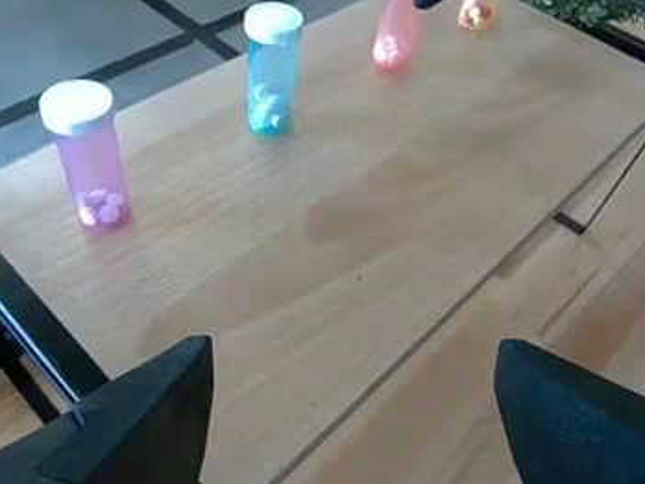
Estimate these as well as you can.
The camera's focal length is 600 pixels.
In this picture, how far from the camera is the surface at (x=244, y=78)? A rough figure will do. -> Roughly 35 cm from the viewpoint.
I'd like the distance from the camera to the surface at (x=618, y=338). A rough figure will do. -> It's 44 cm away.
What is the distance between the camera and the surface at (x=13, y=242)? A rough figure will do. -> It's roughly 25 cm from the lens.
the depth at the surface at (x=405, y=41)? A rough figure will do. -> About 35 cm.
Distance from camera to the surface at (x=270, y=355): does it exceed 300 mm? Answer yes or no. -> no
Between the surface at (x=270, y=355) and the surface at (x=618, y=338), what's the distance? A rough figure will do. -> I get 31 cm.
